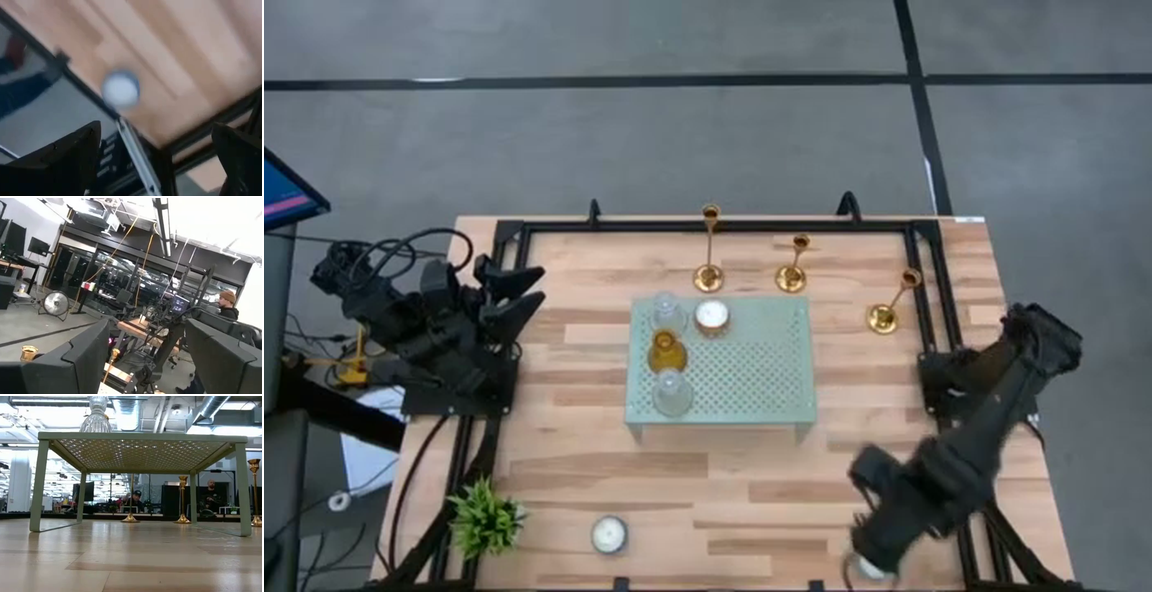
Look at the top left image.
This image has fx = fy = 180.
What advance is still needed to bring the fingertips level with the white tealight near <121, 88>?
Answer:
About 16cm
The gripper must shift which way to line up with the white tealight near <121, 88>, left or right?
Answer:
Left
